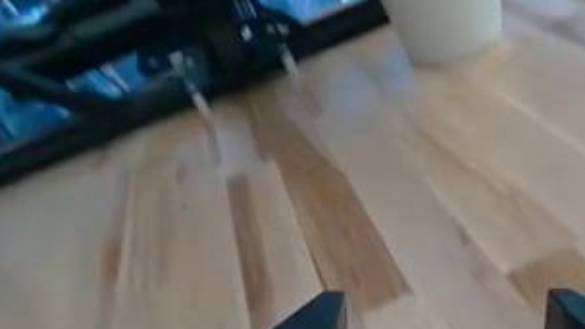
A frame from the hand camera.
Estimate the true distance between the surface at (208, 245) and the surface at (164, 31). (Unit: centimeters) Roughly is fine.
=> 52 centimeters
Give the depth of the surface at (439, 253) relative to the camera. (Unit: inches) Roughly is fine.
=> 13 inches
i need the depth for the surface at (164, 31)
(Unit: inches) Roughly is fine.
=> 35 inches
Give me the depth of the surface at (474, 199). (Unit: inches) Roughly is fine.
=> 14 inches
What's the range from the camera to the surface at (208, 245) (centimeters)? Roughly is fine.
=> 44 centimeters
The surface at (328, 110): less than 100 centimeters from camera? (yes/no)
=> yes
